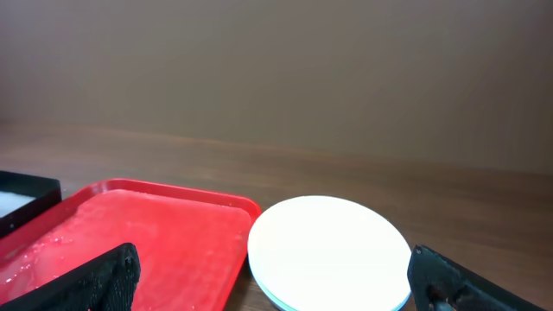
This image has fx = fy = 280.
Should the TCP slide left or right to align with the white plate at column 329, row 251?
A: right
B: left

A: right

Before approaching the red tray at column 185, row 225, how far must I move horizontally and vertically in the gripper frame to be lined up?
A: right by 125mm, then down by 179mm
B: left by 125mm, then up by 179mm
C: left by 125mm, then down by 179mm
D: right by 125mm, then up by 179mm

C: left by 125mm, then down by 179mm

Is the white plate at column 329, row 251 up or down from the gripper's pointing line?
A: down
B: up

A: down

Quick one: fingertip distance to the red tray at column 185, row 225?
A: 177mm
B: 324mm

B: 324mm

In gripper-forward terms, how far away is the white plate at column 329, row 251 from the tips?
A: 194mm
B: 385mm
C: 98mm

A: 194mm

